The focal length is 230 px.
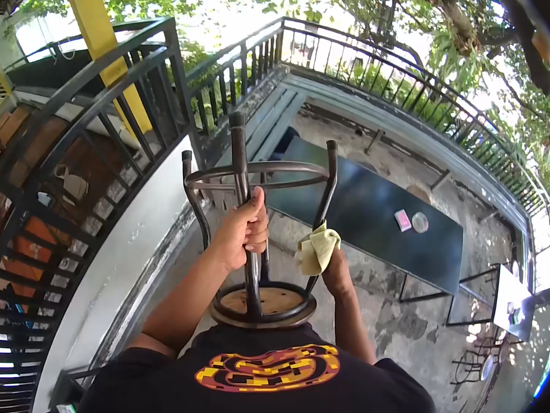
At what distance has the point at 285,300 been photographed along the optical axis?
0.514 meters

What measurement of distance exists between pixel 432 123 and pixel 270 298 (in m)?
2.261

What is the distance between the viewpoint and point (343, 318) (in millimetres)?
454

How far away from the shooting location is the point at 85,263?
0.585 meters

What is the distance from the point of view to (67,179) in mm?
973

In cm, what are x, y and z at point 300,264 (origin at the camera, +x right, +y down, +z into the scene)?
(5.9, 12.8, 48.8)

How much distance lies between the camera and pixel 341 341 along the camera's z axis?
1.464ft

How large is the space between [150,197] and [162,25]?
0.720 m

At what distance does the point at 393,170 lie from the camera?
2.026m

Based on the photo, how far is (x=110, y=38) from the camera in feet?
1.282

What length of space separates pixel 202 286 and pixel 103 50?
2.235 feet

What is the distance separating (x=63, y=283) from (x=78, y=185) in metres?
0.642

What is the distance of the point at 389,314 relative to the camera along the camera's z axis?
1.436 m

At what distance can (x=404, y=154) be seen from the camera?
2.138 meters

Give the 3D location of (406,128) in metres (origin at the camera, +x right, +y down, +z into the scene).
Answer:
(1.325, -0.757, 1.842)

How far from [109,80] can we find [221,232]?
28.35 inches

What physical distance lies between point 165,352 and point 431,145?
248.0 centimetres

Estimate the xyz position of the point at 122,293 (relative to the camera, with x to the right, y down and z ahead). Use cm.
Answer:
(-83.3, 49.2, 96.9)
